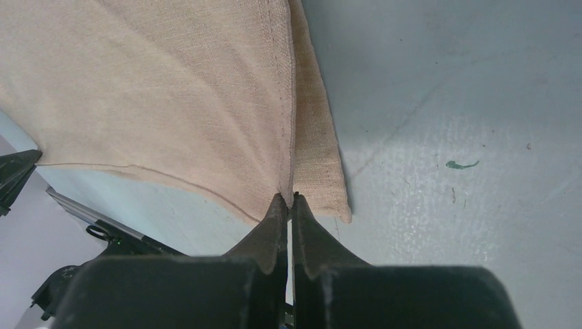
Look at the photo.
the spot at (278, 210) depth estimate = 0.116 meters
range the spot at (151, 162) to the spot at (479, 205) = 0.265 meters
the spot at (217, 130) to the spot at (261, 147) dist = 0.037 meters
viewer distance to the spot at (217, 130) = 0.192 meters
